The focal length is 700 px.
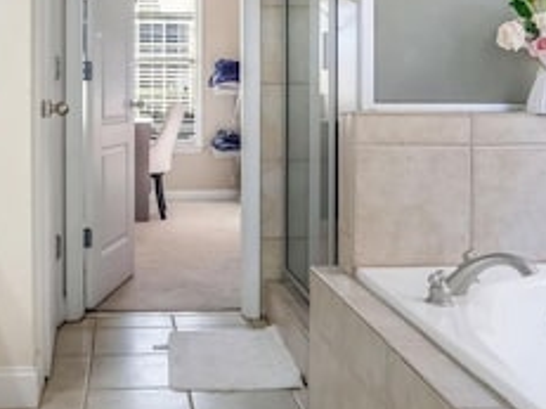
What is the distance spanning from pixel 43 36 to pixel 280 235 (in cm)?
137

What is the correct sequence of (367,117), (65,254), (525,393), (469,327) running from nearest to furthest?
1. (525,393)
2. (469,327)
3. (367,117)
4. (65,254)

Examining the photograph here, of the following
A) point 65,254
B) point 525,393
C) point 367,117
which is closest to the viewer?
point 525,393

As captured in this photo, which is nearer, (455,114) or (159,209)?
(455,114)

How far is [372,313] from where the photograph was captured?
173cm

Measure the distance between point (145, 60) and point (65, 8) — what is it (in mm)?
3583

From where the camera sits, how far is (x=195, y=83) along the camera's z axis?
633 cm

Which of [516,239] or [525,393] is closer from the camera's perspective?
[525,393]

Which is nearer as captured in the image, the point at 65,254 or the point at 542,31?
the point at 542,31

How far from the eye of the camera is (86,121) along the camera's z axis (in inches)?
115

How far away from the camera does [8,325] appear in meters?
2.16

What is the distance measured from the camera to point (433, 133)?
1.99 m

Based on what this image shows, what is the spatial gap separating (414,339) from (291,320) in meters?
1.18

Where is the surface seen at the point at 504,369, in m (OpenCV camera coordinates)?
(0.39, 0.28, 1.33)

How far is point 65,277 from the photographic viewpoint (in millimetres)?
2999

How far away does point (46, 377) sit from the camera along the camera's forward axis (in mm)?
2411

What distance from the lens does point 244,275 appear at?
3143mm

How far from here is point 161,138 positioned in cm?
534

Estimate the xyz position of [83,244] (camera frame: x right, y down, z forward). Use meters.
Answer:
(-0.83, 0.17, 3.04)

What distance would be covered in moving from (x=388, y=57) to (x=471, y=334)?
853 mm

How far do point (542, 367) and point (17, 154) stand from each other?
4.97 ft

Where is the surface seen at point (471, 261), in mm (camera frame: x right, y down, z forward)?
(461, 121, 1764)

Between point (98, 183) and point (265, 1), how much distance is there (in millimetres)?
1095
